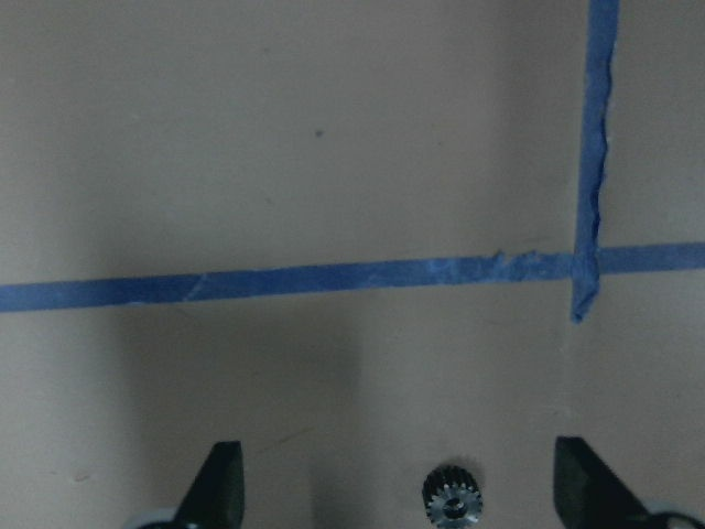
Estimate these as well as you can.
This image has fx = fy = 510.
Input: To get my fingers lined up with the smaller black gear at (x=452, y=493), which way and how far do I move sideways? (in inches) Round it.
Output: Just about 1in to the right.
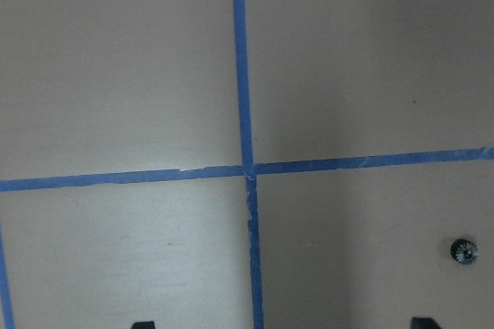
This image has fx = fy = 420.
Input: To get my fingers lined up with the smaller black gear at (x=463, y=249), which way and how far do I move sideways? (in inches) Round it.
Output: Just about 7in to the right.
